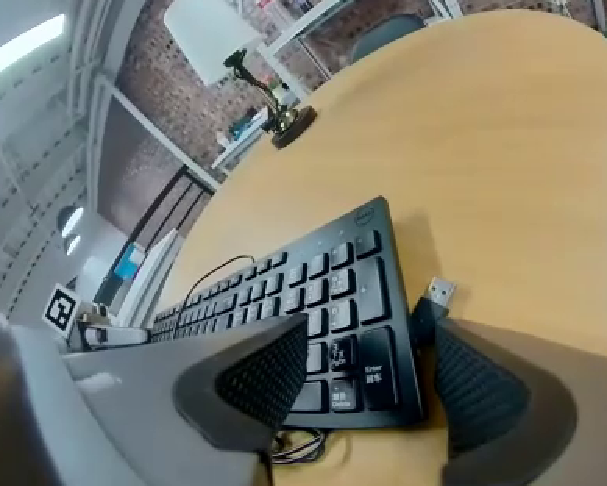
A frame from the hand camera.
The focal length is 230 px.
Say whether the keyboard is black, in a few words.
Yes, it is black.

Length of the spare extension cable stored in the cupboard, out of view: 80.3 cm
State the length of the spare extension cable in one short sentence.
The spare extension cable is 80.3 cm long.

how about pixel 372,324, is it farther than 7.3 centimeters from the camera
Yes.

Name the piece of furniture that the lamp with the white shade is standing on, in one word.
Table

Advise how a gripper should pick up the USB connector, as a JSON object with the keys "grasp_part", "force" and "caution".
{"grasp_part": "black plastic housing", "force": "gentle", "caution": "avoid squeezing the metal tip or tugging the cable"}

The USB plug located at 439,294 closer than 8 centimeters to the lens?
No.

How much distance lies between the keyboard located at 298,280 and pixel 486,203, point to point (centimeters)?
12.0 centimeters.

